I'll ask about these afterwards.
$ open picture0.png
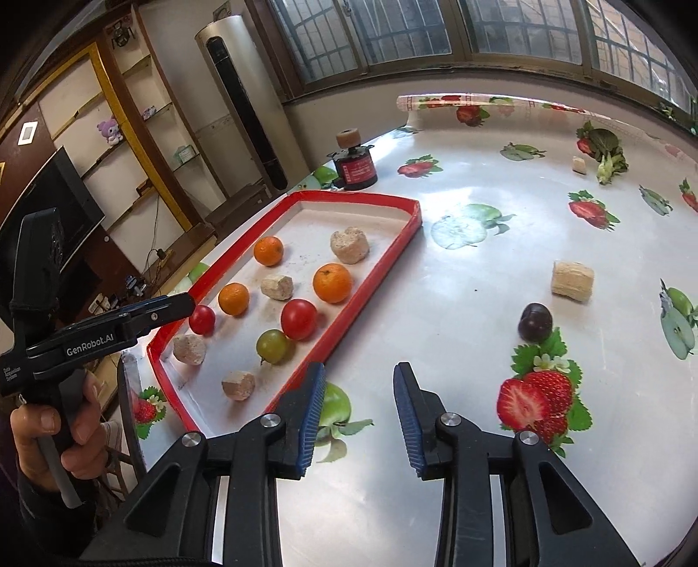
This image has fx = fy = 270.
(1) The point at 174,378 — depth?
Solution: roughly 239 millimeters
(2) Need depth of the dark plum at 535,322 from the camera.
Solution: roughly 152 millimeters
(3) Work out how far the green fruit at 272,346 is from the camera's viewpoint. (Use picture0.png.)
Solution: roughly 205 millimeters
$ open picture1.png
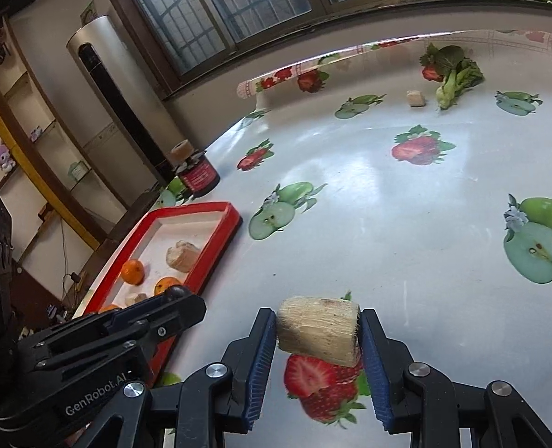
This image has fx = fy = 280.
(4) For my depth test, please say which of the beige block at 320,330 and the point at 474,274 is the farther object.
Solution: the point at 474,274
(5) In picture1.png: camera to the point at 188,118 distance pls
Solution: roughly 2031 millimeters
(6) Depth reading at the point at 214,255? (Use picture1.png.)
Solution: roughly 292 millimeters
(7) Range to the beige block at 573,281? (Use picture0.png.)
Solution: roughly 158 millimeters
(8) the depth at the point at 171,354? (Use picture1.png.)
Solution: roughly 246 millimeters
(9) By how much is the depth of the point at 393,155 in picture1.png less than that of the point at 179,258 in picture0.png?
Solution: 1197 millimeters
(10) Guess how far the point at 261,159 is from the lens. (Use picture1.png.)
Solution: roughly 450 millimeters
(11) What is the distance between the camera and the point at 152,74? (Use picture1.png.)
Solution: roughly 1814 millimeters
